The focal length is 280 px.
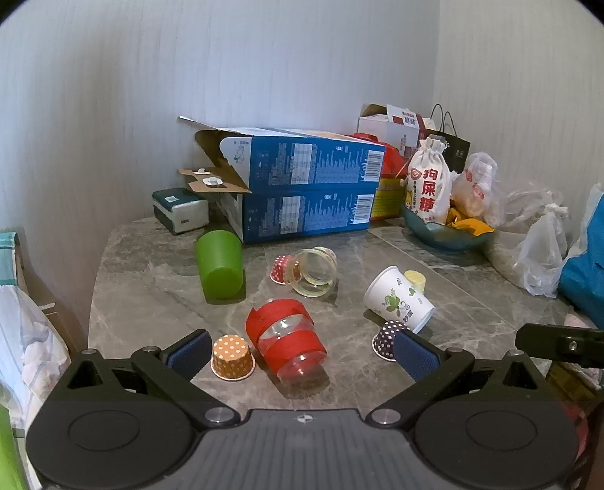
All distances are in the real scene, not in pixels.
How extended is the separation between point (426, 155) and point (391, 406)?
0.63 m

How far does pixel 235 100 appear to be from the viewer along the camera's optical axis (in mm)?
607

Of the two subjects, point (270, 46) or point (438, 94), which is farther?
point (438, 94)

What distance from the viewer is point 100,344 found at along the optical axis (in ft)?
0.92

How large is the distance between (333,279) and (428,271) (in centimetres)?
23.1

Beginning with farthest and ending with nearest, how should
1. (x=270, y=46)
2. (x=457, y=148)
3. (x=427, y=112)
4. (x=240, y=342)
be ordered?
(x=427, y=112) → (x=457, y=148) → (x=270, y=46) → (x=240, y=342)

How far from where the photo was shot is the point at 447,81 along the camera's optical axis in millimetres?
832

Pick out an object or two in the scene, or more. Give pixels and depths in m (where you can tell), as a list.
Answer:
- grey marble table [151,287]: 0.394 m
- white paper cup [398,300]: 0.339 m
- green cup [220,264]: 0.365 m
- clear printed cup [313,273]
- teal bowl [447,234]: 0.535 m
- tissue pack [181,213]: 0.537 m

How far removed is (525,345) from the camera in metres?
0.12

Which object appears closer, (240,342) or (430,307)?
(240,342)

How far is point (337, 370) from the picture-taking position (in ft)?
0.98

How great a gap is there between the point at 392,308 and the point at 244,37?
705 millimetres

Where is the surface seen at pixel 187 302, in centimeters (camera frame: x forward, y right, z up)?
(37.5, -16.3, -5.0)

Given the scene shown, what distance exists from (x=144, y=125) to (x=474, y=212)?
0.80 metres

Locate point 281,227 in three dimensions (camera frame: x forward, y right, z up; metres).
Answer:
(0.554, -0.040, 0.078)

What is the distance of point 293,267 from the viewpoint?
412 mm

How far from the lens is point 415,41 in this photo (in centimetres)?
74.3

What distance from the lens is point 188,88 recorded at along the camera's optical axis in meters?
0.53
